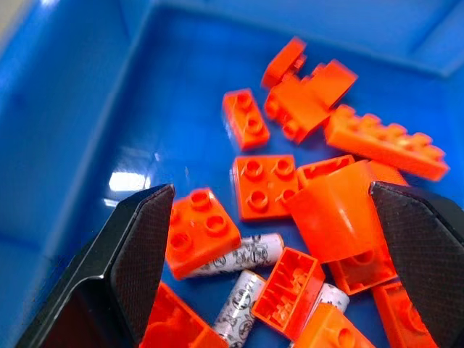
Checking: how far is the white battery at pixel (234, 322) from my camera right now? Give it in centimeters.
Roughly 11.0cm.
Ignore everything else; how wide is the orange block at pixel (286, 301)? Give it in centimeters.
Roughly 2.1cm.
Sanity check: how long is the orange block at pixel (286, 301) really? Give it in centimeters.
Roughly 3.1cm.
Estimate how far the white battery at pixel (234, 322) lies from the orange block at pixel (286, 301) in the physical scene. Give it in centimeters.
Roughly 2.2cm.
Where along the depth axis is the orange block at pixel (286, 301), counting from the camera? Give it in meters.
Roughly 0.114m.
